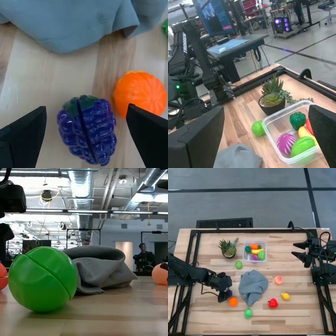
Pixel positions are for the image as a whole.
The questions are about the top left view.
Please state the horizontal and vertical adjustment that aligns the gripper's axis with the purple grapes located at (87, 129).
0.001 metres right, 0.014 metres down
